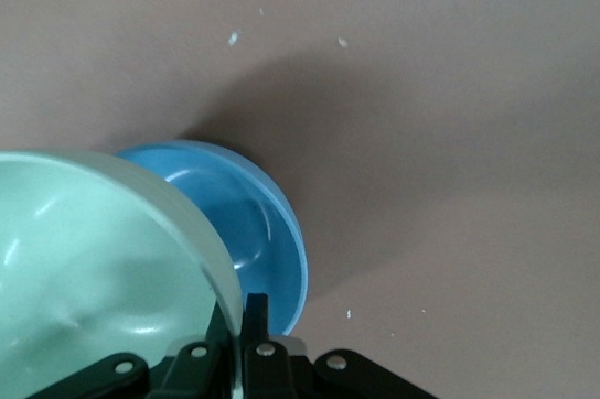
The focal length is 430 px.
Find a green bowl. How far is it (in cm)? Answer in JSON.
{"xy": [63, 259], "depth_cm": 18.2}
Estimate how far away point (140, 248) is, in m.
0.183
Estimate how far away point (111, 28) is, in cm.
24.1
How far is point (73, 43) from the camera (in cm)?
24.9
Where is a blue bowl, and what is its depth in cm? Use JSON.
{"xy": [247, 208], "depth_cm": 24.3}
